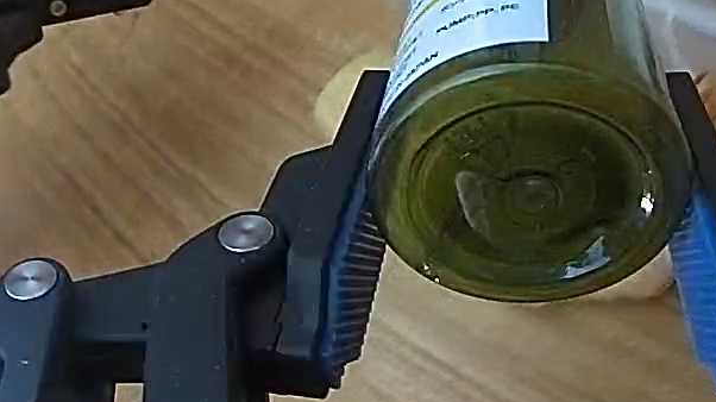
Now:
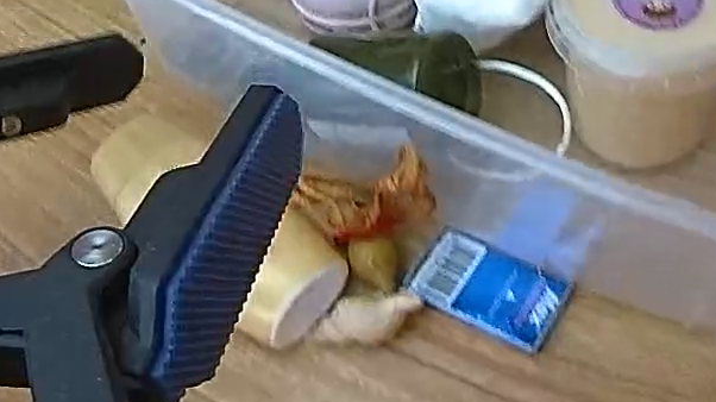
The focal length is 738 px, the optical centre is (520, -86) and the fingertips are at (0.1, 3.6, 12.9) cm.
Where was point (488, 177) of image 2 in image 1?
out of view
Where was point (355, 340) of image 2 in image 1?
[623, 296]
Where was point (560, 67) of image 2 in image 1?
out of view
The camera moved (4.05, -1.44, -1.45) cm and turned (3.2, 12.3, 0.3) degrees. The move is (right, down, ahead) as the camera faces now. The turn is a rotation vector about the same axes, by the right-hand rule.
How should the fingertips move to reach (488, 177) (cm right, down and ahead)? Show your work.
Match in image 1: out of view, so can't triangulate
Depth ≈ 18.9 cm
Right of the camera ≈ -0.9 cm
Down from the camera ≈ 7.1 cm
Offset = (right, down, depth) - fingertips = (-0.9, 7.1, 18.9) - (0.1, 3.6, 12.9) = (-1.0, 3.5, 6.0) cm
Would the fingertips close on that exact spot? no
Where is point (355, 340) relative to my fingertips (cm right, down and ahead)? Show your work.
Match in image 1: (623, 296)
Lens distortion: too large to triangulate
Depth ≈ 19.3 cm
Right of the camera ≈ -5.0 cm
Down from the camera ≈ 12.9 cm
Offset = (right, down, depth) - fingertips = (-5.0, 12.9, 19.3) - (0.1, 3.6, 12.9) = (-5.1, 9.3, 6.4) cm
Would the fingertips close on that exact spot? no
